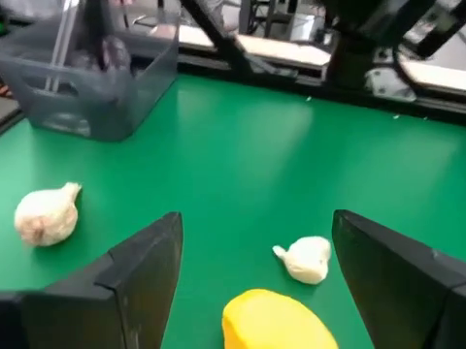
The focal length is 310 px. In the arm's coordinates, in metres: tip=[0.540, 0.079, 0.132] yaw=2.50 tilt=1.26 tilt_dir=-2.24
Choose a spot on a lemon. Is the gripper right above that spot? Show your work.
Lemon: at (277, 321)
Where the gripper would land: below the image
Gap right in the image ≈ 0.027 m
Gap up in the image ≈ 0.009 m
Image right, in the arm's axes = (cos(yaw), sin(yaw)) = (cos(2.50), sin(2.50)) = (-0.801, 0.598)
Image up, in the arm's axes = (-sin(yaw), cos(yaw)) = (-0.598, -0.801)
Move = gap right × image right + gap up × image up = 0.027 × (-0.801, 0.598) + 0.009 × (-0.598, -0.801) = (-0.027, 0.009) m
Target = tip + move = (0.540, 0.079) + (-0.027, 0.009) = (0.513, 0.088) m
Length of the move = √((-0.027)² + 0.009²) = 0.028 m
Lined up (within 0.02 m)? 0.028 ≥ 0.02, so no
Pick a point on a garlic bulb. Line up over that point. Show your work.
Garlic bulb: at (307, 261)
Where the gripper would land: below the image
Gap right in the image ≈ 0.060 m
Gap up in the image ≈ 0.063 m
Image right, in the arm's axes = (cos(yaw), sin(yaw)) = (cos(2.50), sin(2.50)) = (-0.801, 0.598)
Image up, in the arm's axes = (-sin(yaw), cos(yaw)) = (-0.598, -0.801)
Move = gap right × image right + gap up × image up = 0.060 × (-0.801, 0.598) + 0.063 × (-0.598, -0.801) = (-0.086, -0.015) m
Target = tip + move = (0.540, 0.079) + (-0.086, -0.015) = (0.454, 0.064) m
Length of the move = √((-0.086)² + (-0.015)²) = 0.087 m
Lined up to begin with (within 0.02 m)? 0.087 ≥ 0.02, so no
